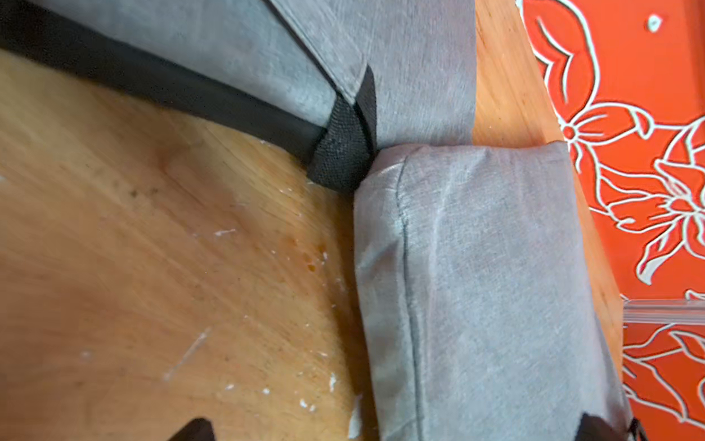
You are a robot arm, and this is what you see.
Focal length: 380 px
the spot at [53, 141] camera range ... 12.3 centimeters
the spot at [310, 396] camera range ... 17.4 centimeters
the spot at [203, 268] camera range ... 14.9 centimeters
the spot at [421, 226] camera range ... 16.8 centimeters
the spot at [598, 242] camera range ... 64.0 centimeters
